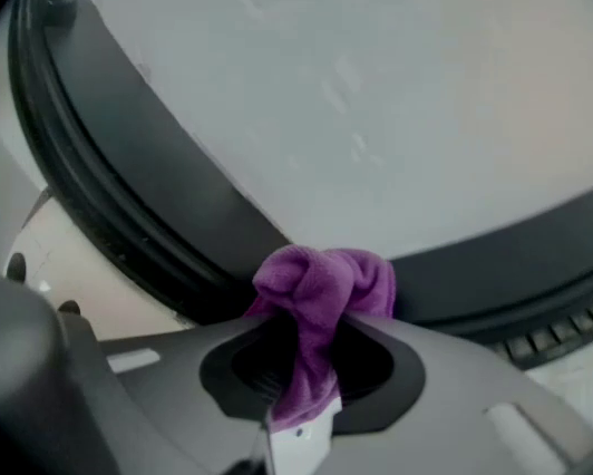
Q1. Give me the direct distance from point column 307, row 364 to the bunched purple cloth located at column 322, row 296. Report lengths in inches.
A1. 1.7

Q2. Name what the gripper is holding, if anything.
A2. The gripper is holding a bunched purple cloth.

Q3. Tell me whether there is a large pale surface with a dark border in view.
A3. Yes, a large pale surface with a dark border is in view.

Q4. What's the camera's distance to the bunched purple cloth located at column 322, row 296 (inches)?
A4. 3.3

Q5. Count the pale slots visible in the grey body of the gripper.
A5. Two slots.

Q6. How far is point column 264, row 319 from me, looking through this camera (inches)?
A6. 3.3

